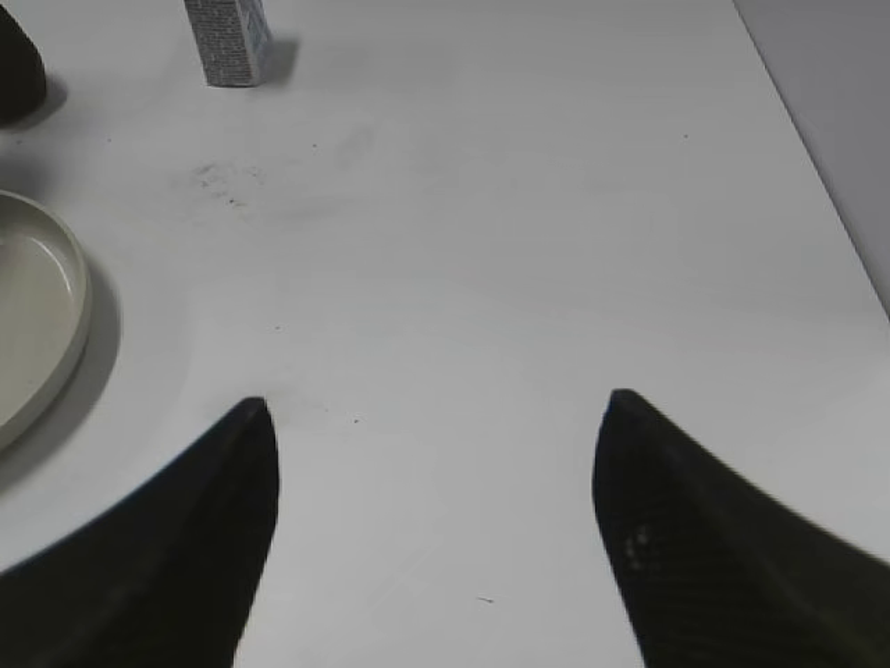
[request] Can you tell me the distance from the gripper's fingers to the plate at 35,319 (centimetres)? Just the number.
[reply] 39.1
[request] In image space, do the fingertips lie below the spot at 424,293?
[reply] yes
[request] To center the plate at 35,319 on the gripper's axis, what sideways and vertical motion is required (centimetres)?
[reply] 24.3 left, then 10.7 down
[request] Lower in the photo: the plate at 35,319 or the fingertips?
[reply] the fingertips
